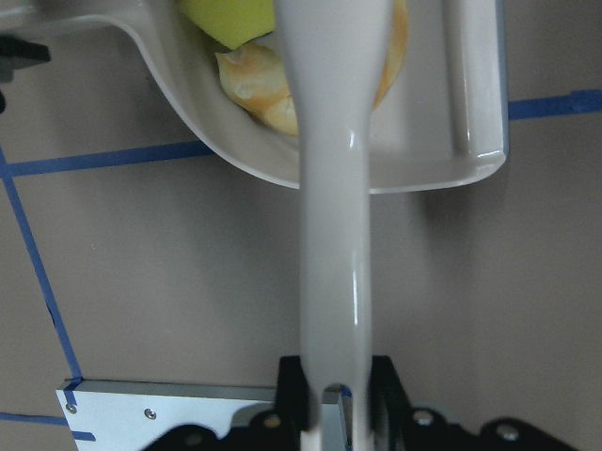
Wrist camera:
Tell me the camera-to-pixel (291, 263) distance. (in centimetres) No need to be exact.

30 cm.

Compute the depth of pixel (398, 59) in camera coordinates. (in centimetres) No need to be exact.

23 cm.

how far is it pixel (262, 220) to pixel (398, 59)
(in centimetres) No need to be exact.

13 cm.

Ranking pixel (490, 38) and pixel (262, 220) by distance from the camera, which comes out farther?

Pixel (262, 220).

